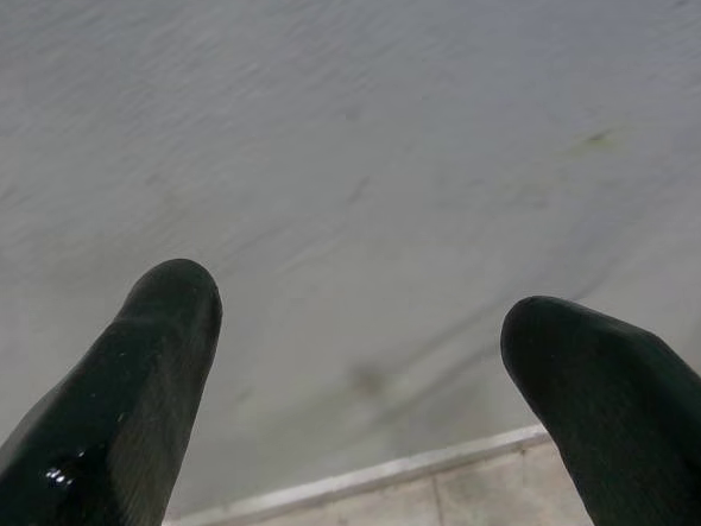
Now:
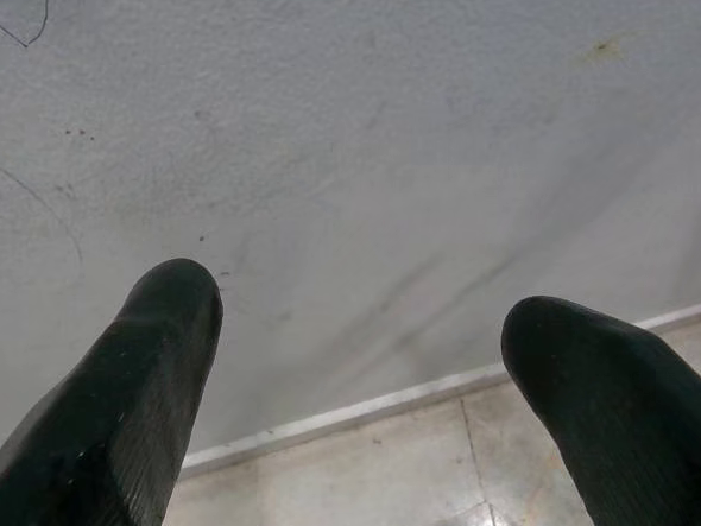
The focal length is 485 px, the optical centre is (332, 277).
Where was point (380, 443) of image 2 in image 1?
[346, 524]
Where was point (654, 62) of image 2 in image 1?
[647, 156]
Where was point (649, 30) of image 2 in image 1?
[644, 125]
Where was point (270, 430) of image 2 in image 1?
[225, 506]
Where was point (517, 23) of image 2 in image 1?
[512, 107]
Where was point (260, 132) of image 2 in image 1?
[225, 202]
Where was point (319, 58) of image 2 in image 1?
[294, 129]
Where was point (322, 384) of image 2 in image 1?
[285, 461]
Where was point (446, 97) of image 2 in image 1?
[433, 178]
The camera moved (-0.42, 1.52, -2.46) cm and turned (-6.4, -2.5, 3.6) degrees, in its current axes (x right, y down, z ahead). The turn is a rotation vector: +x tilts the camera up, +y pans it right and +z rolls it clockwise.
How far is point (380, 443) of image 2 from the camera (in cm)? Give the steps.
Same point in image 1: (346, 524)
Lens distortion: small
Without the rotation = (346, 524) rotated by (6.4, 2.5, -3.6) degrees = (379, 458)
Parallax in y = 458 − 443 = 15 px
Pixels from centre = 458 − 277 = 181 px
Depth = (focal length × move down − pixels from centre × move ahead) / parallax = (485 × 1.52 − 181 × (-2.46)) / 15 = (737.2 − (-445.26)) / 15 = 1182.46 / 15 = 78.8 cm
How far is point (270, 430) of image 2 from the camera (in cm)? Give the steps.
Same point in image 1: (225, 506)
Lens distortion: small
Without the rotation = (225, 506) rotated by (6.4, 2.5, -3.6) degrees = (263, 447)
Parallax in y = 447 − 430 = 17 px
Pixels from centre = 447 − 277 = 170 px
Depth = (focal length × move down − pixels from centre × move ahead) / parallax = (485 × 1.52 − 170 × (-2.46)) / 17 = (737.2 − (-418.2)) / 17 = 1155.4 / 17 = 68.0 cm
